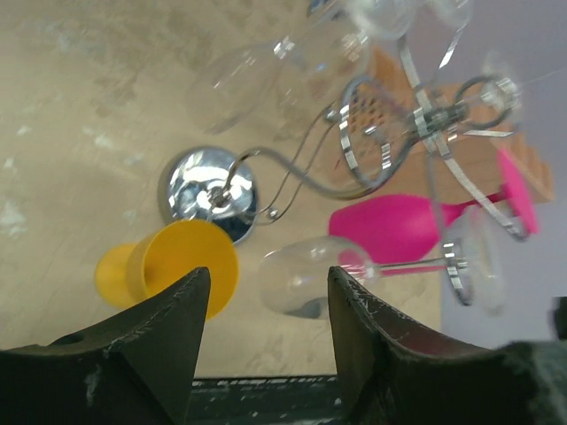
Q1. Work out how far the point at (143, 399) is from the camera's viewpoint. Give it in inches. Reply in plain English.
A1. Depth: 3in.

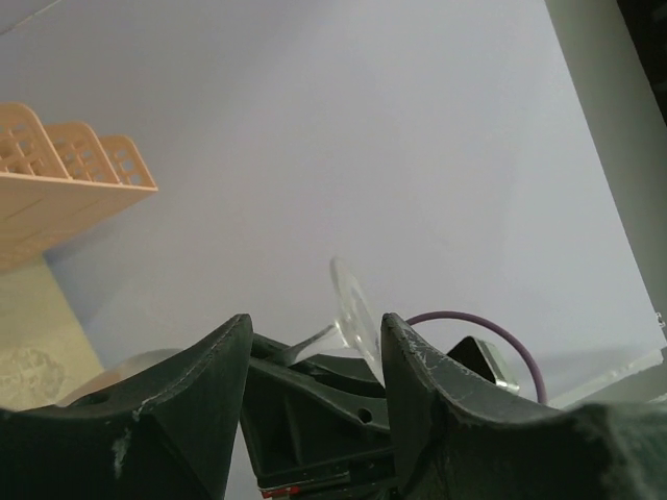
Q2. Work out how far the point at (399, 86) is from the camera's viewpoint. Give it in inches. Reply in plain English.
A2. Depth: 26in.

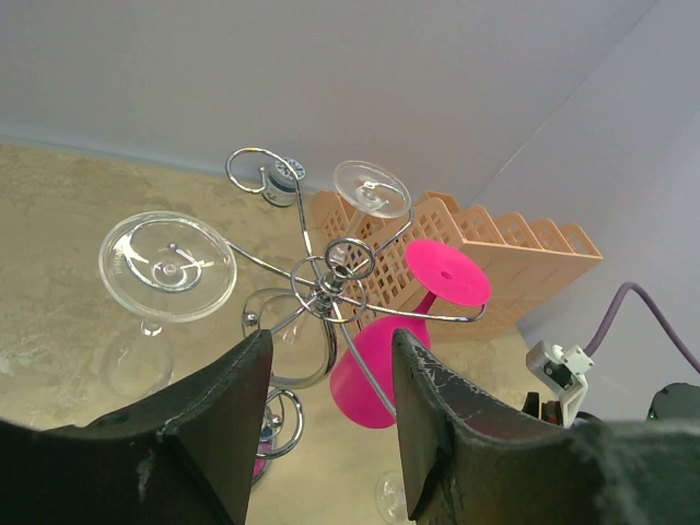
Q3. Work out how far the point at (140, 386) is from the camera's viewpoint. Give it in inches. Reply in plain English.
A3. Depth: 20in.

